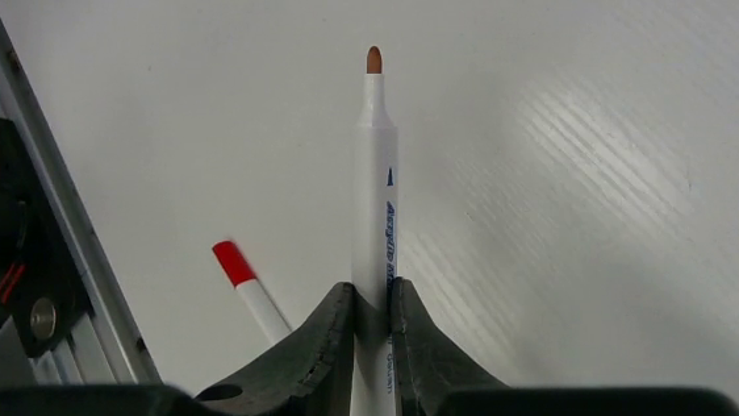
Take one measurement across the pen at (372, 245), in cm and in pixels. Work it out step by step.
Real size ≈ 1.2 cm
Opposite edges: (353, 245), (396, 246)
Apparent size = sqrt((396 - 353)^2 + (246 - 245)^2) = 43 px
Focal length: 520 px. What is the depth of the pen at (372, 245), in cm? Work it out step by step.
Distance = focal length * real size / apparent size = 520 * 1.2 / 43 = 14.5 cm
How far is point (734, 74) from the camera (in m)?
0.191
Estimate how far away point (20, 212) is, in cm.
38.1
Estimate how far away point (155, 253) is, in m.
0.328
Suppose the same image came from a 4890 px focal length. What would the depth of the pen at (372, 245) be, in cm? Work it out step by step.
Distance = focal length * real size / apparent size = 4890 * 1.2 / 43 = 136.5 cm
